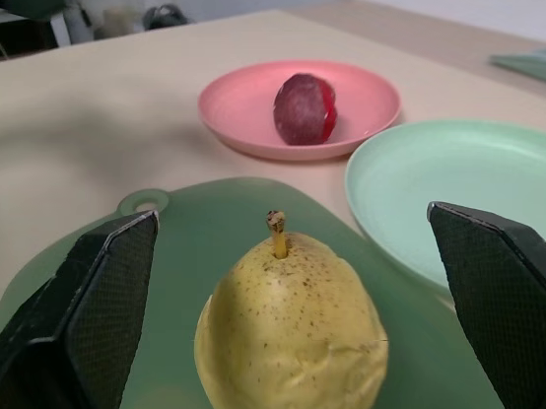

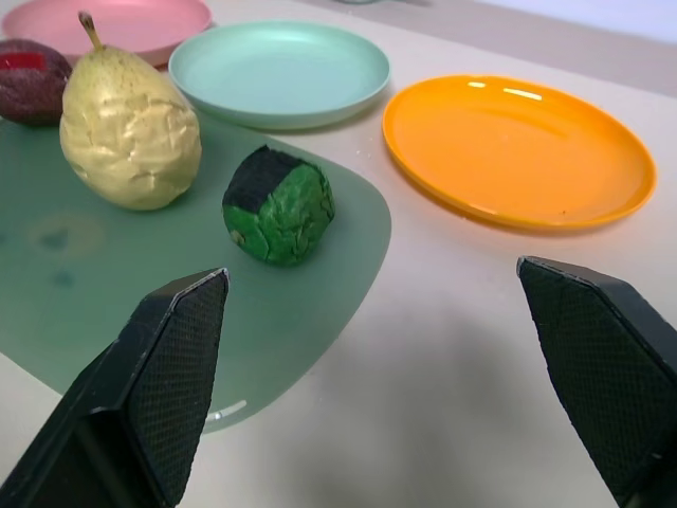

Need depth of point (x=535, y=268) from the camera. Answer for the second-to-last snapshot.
Roughly 67 millimetres
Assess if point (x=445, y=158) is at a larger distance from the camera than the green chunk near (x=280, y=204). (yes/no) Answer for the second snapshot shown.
Yes
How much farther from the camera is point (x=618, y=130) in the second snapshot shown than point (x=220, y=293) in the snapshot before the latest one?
198 millimetres
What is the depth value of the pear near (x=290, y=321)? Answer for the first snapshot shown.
Roughly 117 millimetres
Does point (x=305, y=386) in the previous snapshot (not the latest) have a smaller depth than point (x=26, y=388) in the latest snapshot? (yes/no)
Yes
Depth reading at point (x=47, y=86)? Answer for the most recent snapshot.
Roughly 280 millimetres
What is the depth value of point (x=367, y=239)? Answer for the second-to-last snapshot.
Roughly 247 millimetres
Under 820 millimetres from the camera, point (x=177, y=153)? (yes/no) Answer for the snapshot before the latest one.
Yes
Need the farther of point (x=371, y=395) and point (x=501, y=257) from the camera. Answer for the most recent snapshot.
Point (x=501, y=257)
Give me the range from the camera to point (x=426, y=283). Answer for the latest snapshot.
Roughly 228 millimetres
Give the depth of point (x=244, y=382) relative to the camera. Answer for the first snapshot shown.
Roughly 119 millimetres
